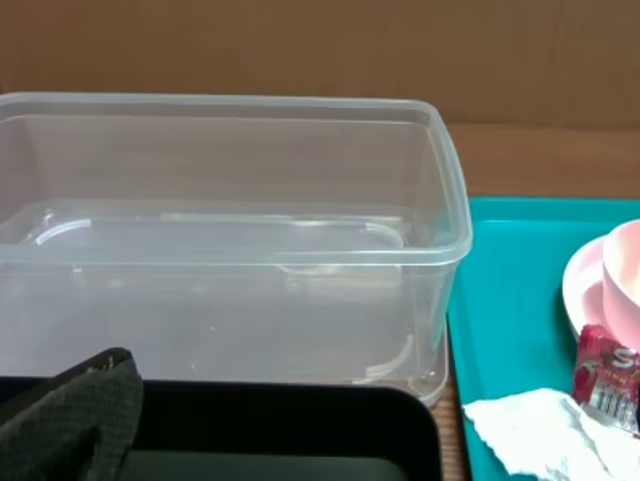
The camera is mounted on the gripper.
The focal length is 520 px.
<question>Please report the distance between the fingertips and the white napkin @ 549,441. Give it in m. Just the number.</question>
<answer>0.192</answer>
